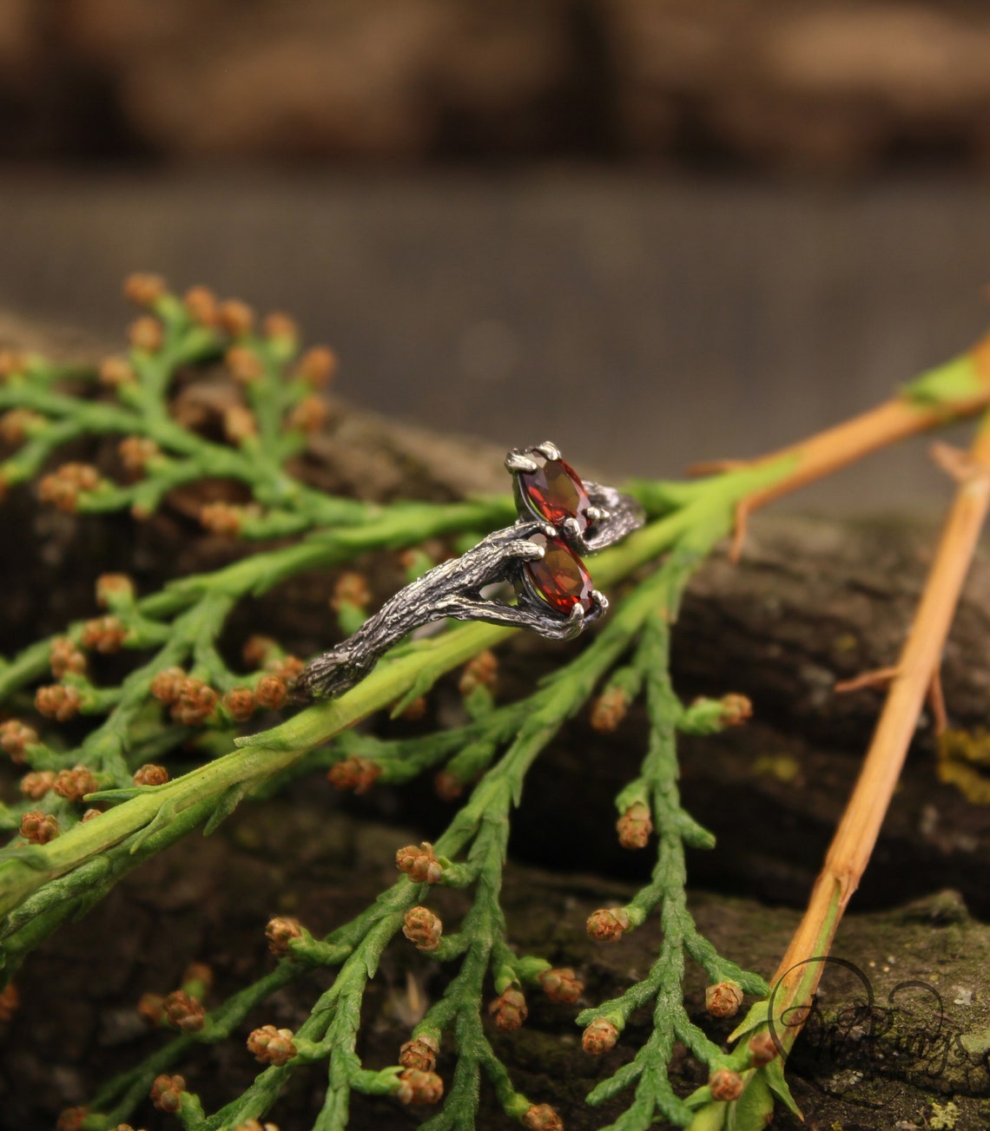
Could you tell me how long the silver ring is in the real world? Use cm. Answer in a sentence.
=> From one end to the other, the silver ring is roughly 2.0 cm.
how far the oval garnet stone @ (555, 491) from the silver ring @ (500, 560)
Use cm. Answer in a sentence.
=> The estimated distance from the silver ring @ (500, 560) to the oval garnet stone @ (555, 491) is 0.5 cm.
